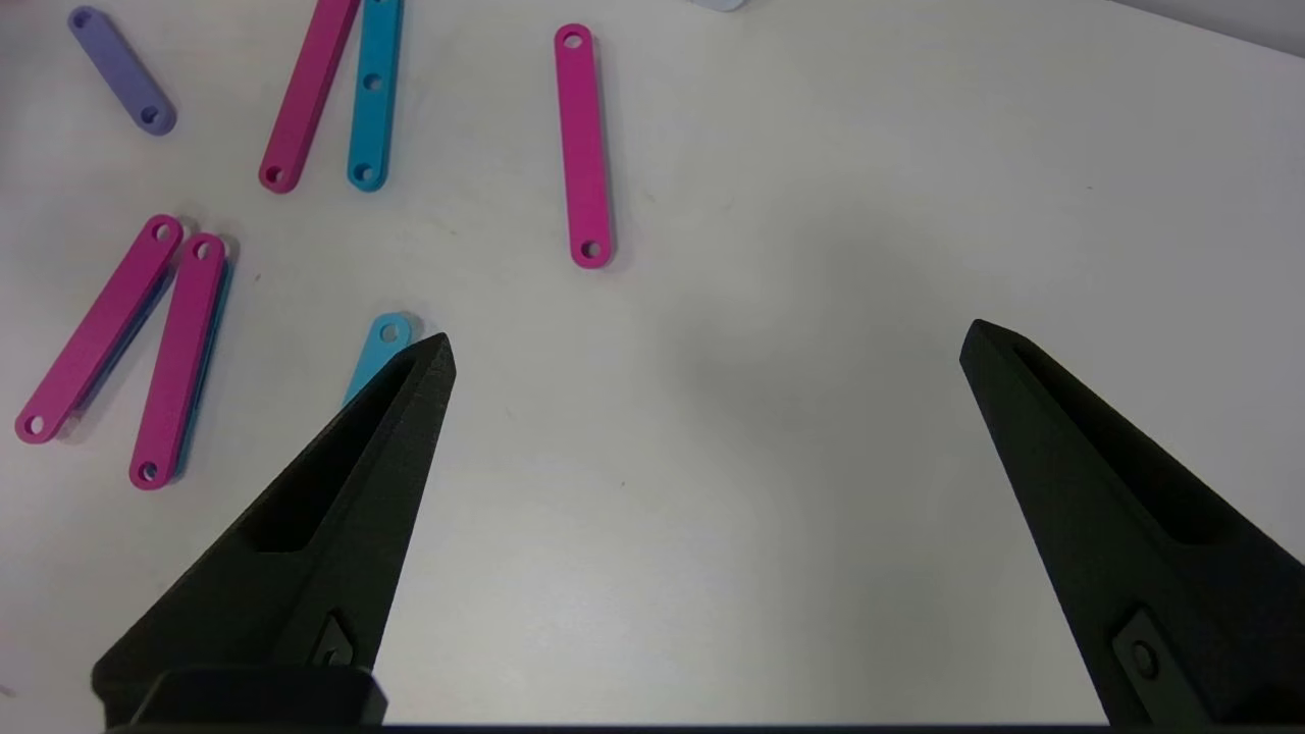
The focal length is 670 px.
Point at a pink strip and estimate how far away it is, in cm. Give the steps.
Pixel: (88, 350)
Edge pixels: (28, 442), (175, 220)
Size in pixels = sqrt((175 - 28)**2 + (442 - 220)**2) = 266 px
Actual size ~ 13.0 cm
Distance from the camera = focal length * actual size / size in pixels = 670 * 13.0 / 266 = 32.7 cm
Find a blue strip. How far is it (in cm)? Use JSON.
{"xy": [373, 161], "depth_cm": 34.2}
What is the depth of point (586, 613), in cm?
31.1
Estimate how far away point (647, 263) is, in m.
0.337
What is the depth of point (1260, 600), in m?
0.069
